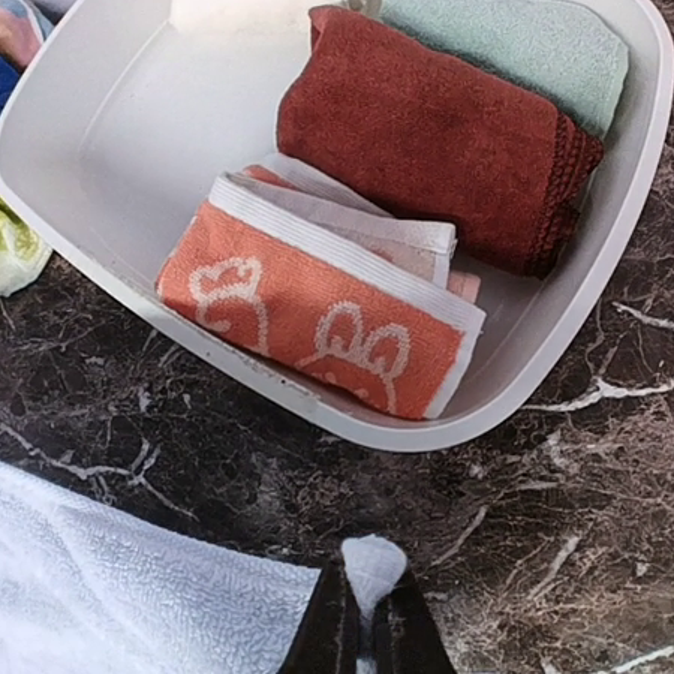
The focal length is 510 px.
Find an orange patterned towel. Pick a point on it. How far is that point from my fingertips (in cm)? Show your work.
Where the fingertips would meet: pixel (365, 575), depth: about 9.4 cm
Orange patterned towel: pixel (298, 295), depth: about 20.8 cm
Ahead = object depth - fingertip depth = 20.8 - 9.4 = 11.4 cm
Right of the fingertips: about -2.7 cm
Down from the fingertips: about -6.0 cm
Distance = sqrt(ahead^2 + right^2 + down^2) = sqrt(11.4^2 + (-2.7)^2 + (-6.0)^2) = 13.2 cm
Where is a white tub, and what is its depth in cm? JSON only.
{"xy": [119, 128], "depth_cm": 31.9}
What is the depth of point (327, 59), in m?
0.22
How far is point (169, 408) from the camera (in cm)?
28.6
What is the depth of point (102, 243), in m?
0.27
